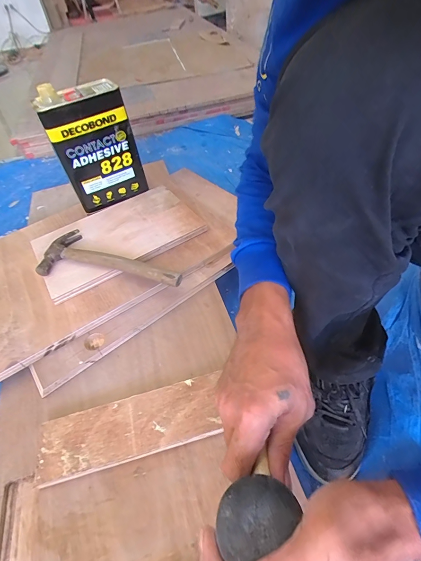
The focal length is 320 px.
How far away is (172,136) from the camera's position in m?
1.294

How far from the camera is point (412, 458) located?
46.4 centimetres

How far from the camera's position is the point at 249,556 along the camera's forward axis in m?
0.195

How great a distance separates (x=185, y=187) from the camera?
2.764 feet

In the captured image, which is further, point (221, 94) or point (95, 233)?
point (221, 94)

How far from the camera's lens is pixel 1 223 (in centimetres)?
102.4

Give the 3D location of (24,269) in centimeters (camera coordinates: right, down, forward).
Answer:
(-40.0, -2.4, 68.8)

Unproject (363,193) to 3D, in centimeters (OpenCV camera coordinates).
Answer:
(8.6, -4.9, 18.0)

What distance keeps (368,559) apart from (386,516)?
0.101 ft

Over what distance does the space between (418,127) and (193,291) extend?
1.605ft

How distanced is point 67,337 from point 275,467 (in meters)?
0.417

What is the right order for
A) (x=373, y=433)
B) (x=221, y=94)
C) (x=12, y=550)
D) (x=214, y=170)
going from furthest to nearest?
(x=221, y=94), (x=214, y=170), (x=373, y=433), (x=12, y=550)

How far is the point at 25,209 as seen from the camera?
106.7cm

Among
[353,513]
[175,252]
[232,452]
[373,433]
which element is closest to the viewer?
[353,513]

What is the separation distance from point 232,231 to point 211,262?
3.57 inches

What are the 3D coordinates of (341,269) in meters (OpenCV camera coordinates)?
(0.100, -0.008, 0.244)

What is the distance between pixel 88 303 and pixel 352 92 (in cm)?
53.8

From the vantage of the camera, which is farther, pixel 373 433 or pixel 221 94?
pixel 221 94

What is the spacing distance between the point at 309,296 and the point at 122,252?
44.7 centimetres

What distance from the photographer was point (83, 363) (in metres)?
0.527

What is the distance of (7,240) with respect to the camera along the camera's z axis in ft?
2.401

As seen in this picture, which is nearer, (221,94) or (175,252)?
(175,252)

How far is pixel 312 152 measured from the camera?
0.173 metres
